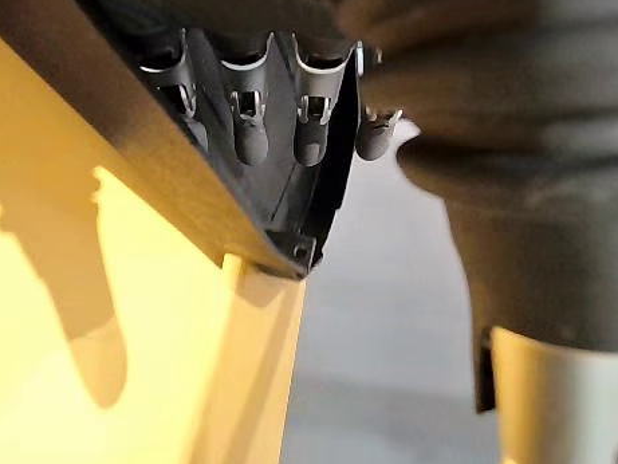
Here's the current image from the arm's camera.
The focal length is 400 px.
How far off is point (181,86) from whoever took this picture in cm? Roughly is fine. Just the number.

13

Give an estimate of the distance between point (237,189) and point (215,175). [cm] Roughly is fine. Just the number.

2

Is the camera more than 9 centimeters away from point (215,175)?

Yes.

What's the straight distance from point (28,417) over to point (610,73) in cm? Roughly is fine. Just the number.

14

I need to know which of point (610,73) and point (59,246) is farther from the camera.

point (59,246)

How far is point (28,417) from where the picture was taken in cm? Roughly is fine. Just the number.

10

how about point (3,106), is it farther than 20 centimeters from the camera

No.

